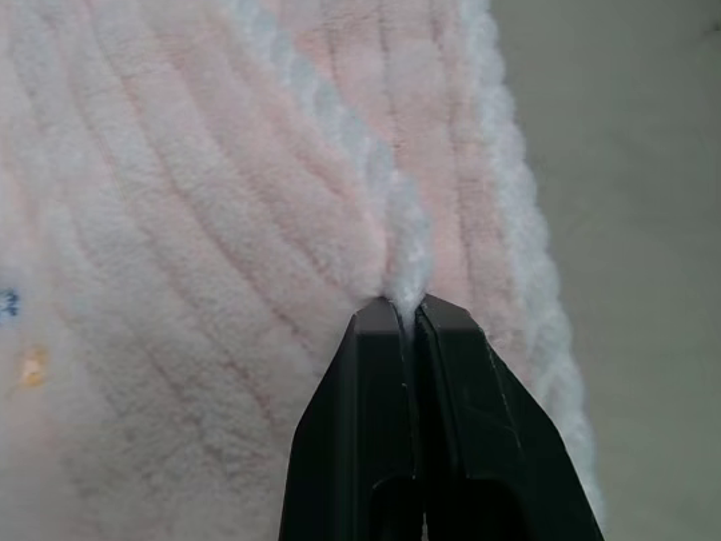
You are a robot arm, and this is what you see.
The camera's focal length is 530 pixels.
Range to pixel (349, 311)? 96 millimetres
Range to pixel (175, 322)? 107 millimetres
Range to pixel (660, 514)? 91 millimetres
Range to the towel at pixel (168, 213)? 114 millimetres
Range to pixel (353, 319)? 85 millimetres
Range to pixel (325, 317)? 98 millimetres
